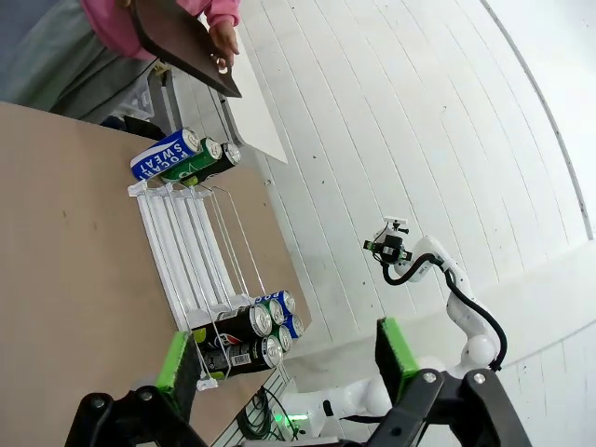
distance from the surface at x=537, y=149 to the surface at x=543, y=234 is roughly 0.54 m
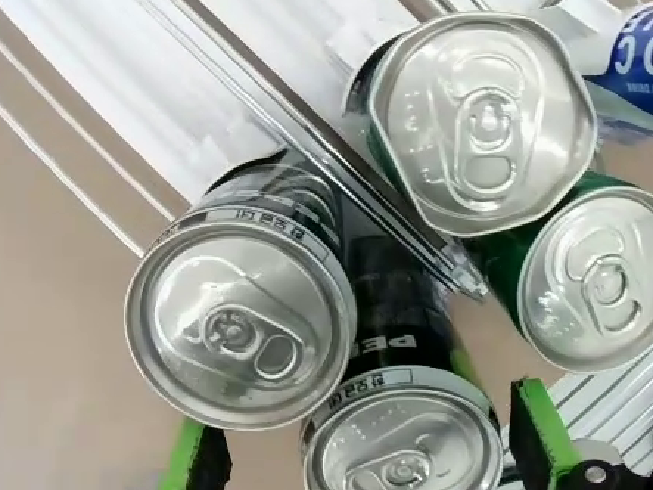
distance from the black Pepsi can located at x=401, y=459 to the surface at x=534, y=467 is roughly 0.03 m
